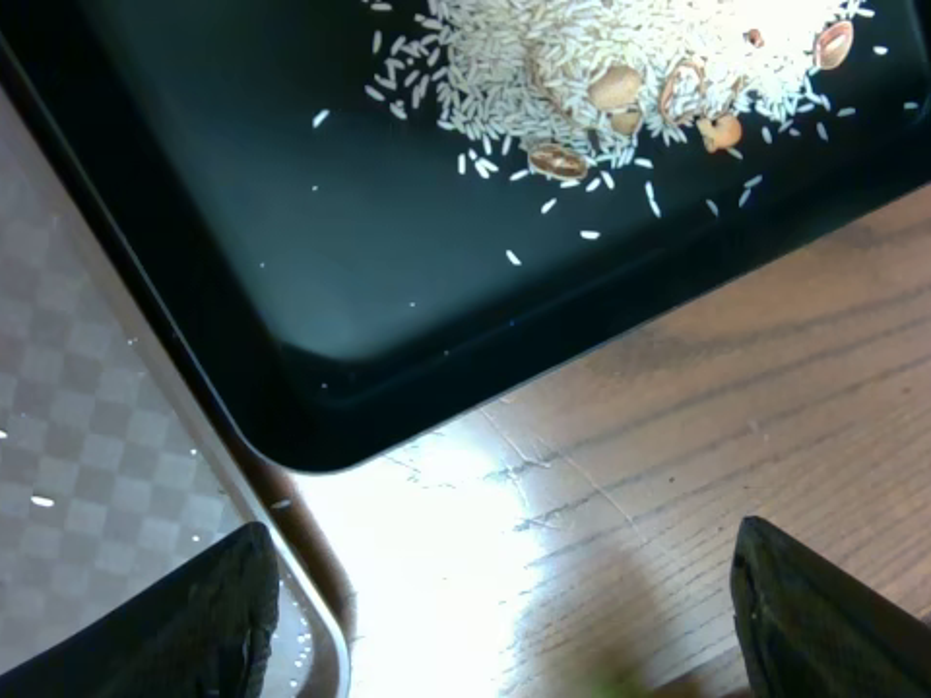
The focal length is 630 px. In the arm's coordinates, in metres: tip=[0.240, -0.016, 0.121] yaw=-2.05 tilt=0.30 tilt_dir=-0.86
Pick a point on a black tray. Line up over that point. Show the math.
Black tray: pixel (346, 311)
Spot straight below the gripper: (457, 412)
Gap right in the image ≈ -0.036 m
Gap up in the image ≈ 0.029 m
Image right, in the arm's axes = (cos(yaw), sin(yaw)) = (cos(-2.05), sin(-2.05)) = (-0.461, -0.887)
Image up, in the arm's axes = (-sin(yaw), cos(yaw)) = (0.887, -0.461)
Move = gap right * image right + gap up * image up = -0.036 * (-0.461, -0.887) + 0.029 * (0.887, -0.461) = (0.042, 0.019) m
New position = tip + move = (0.240, -0.016) + (0.042, 0.019) = (0.282, 0.003) m
Length of the move = sqrt(0.042^2 + 0.019^2) = 0.046 m
Lined up before moving (within 0.02 m)? 0.046 >= 0.02, so no
